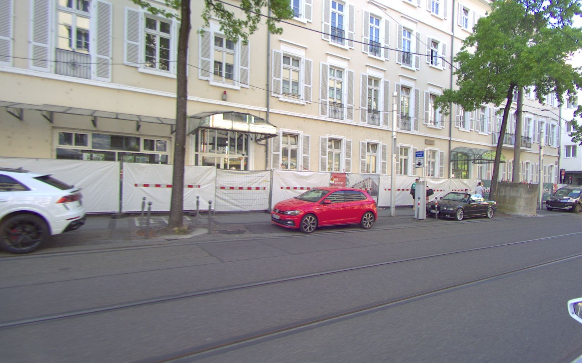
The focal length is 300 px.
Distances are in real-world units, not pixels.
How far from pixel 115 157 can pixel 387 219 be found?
1130cm

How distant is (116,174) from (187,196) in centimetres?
260

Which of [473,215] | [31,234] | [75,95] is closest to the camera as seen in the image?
[31,234]

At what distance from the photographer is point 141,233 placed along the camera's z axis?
26.1ft

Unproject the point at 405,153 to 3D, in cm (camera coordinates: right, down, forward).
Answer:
(766, -198, 2033)

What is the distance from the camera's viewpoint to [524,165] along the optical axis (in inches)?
1148

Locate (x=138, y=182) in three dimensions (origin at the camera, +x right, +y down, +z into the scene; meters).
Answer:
(-5.83, -0.03, 11.24)

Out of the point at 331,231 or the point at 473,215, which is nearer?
the point at 331,231

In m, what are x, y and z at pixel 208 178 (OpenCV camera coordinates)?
(-3.54, -0.19, 12.45)

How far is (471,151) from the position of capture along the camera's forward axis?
20.9 meters

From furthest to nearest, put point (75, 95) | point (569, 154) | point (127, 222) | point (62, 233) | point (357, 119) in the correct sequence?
point (569, 154) > point (357, 119) > point (75, 95) > point (127, 222) > point (62, 233)

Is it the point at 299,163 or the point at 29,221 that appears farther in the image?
the point at 299,163

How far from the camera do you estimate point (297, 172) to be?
14659 mm

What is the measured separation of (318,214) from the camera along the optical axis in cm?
990

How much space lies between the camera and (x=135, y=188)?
36.8 ft

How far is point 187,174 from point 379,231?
302 inches

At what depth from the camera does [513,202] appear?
1818 centimetres

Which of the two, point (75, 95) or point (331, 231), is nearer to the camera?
point (331, 231)

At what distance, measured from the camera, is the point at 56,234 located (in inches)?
302

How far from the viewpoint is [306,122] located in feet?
52.7

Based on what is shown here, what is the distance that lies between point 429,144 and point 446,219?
362 inches

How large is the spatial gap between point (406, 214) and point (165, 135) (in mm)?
11597

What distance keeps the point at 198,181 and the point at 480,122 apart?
2386 cm
